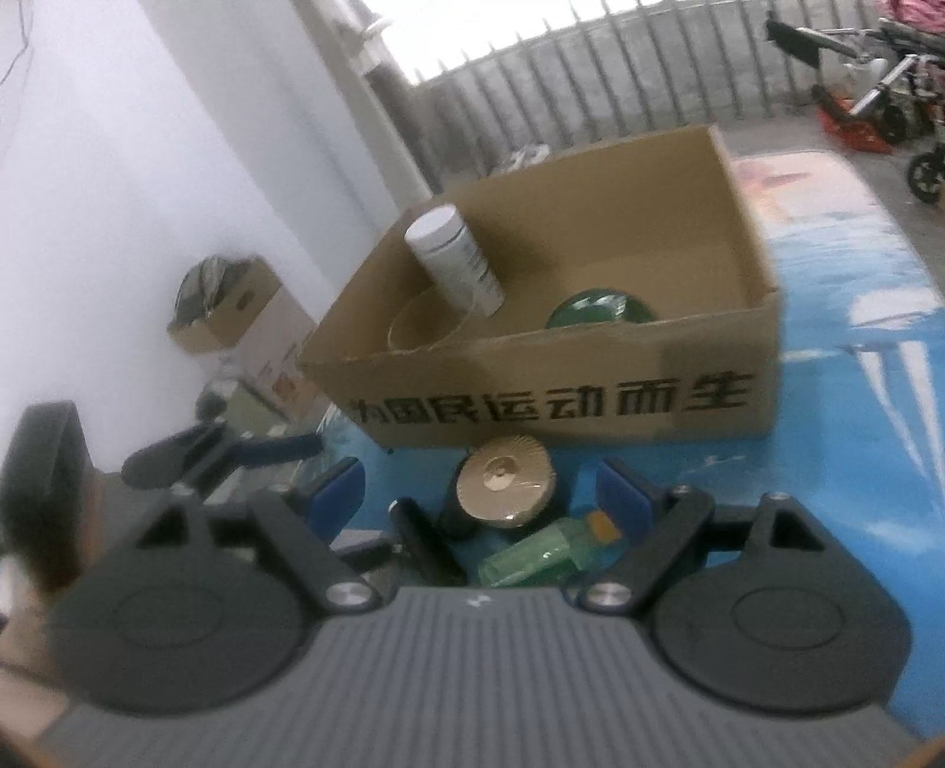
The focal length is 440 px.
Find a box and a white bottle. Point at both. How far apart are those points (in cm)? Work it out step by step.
Box: at (648, 217), depth ≈ 36.2 cm
White bottle: at (441, 241), depth ≈ 37.2 cm
Difference in the image plane ≈ 18.7 cm
Depth difference = 37.2 − 36.2 = 1.0 cm
Total distance = √(difference in the image plane² + depth difference²) = √(18.7² + 1.0²) = 18.7 cm
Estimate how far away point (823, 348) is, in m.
0.237
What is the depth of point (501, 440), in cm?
26.3
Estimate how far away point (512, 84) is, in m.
1.916
